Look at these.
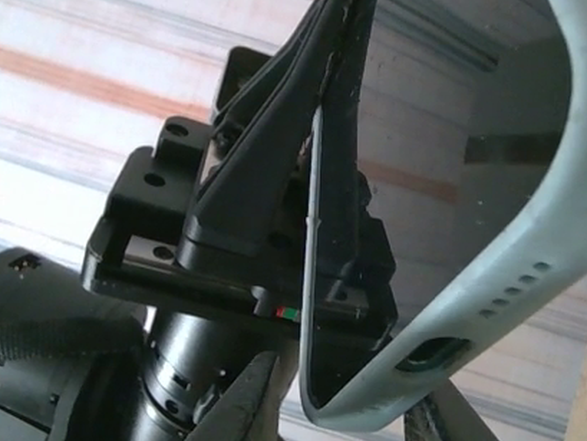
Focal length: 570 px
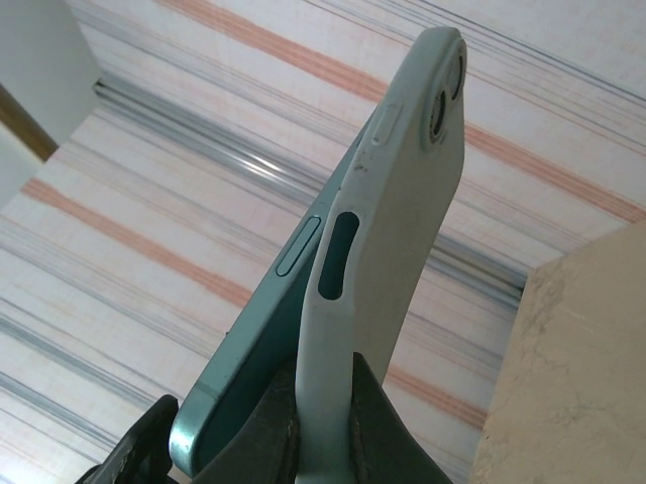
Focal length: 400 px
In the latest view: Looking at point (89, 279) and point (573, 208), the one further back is point (89, 279).
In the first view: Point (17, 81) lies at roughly 735 mm from the camera.
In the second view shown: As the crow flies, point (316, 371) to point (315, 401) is 6 mm.
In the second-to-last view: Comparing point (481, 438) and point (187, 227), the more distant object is point (187, 227).
